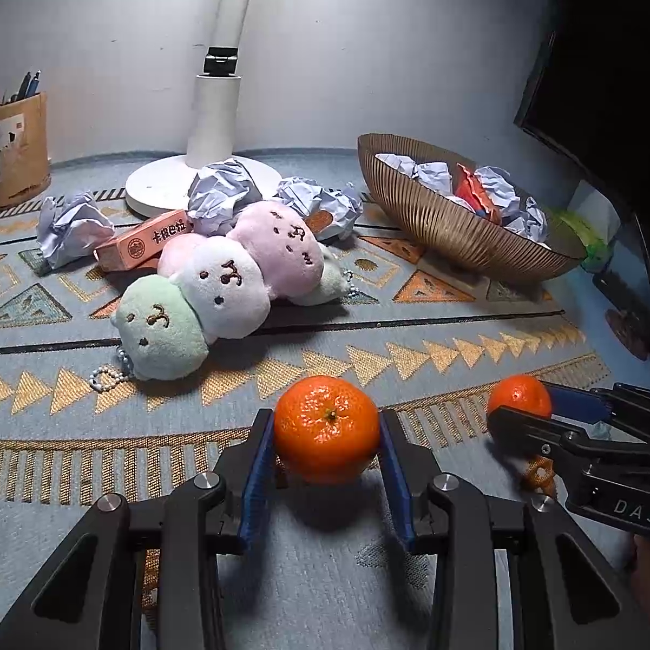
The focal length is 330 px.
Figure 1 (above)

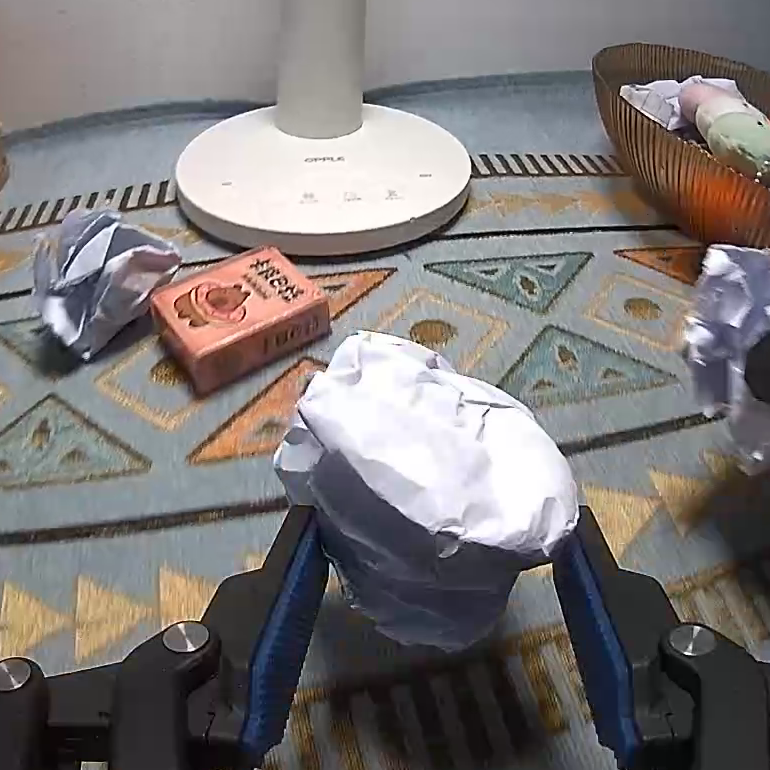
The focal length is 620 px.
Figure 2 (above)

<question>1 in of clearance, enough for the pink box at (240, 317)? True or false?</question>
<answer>False.</answer>
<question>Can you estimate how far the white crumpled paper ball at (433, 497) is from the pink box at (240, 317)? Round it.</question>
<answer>About 6 in.</answer>
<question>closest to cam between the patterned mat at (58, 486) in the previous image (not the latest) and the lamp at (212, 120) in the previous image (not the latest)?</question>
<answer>The patterned mat.</answer>
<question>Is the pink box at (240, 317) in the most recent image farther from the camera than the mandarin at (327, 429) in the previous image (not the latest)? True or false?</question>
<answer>True.</answer>
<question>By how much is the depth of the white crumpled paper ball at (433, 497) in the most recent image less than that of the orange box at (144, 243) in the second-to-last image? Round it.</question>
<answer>3 in.</answer>
